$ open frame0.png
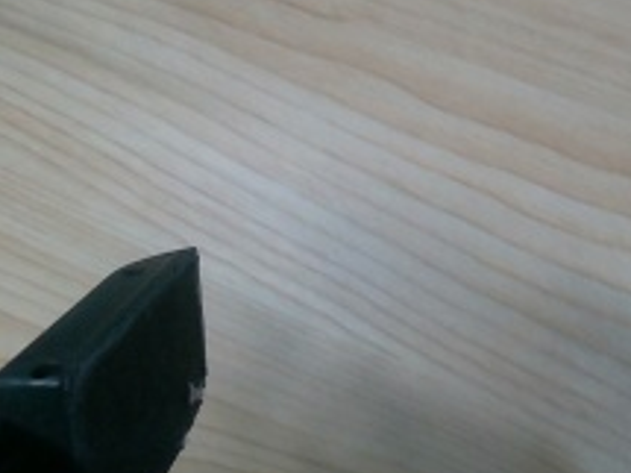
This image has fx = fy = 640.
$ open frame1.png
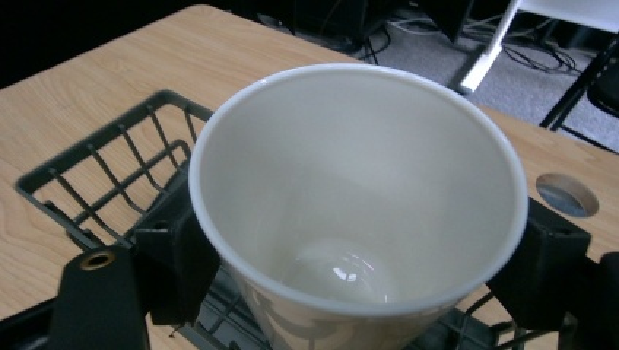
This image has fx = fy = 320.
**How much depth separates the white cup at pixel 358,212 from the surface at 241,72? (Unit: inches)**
10.0 inches

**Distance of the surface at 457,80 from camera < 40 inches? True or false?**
false

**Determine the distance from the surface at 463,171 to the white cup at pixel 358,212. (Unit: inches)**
2.2 inches

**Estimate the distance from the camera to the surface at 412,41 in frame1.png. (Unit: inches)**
64.8 inches

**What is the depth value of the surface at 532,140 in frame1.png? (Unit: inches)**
12.8 inches

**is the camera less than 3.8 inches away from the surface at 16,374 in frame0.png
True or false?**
true

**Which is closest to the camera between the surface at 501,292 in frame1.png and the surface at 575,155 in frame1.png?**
the surface at 501,292 in frame1.png

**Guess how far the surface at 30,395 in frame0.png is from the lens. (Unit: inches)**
2.5 inches

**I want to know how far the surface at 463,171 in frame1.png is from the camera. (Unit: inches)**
3.4 inches

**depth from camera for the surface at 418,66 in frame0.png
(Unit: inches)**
7.0 inches

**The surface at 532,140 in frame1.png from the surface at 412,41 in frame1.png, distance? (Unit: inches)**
59.4 inches

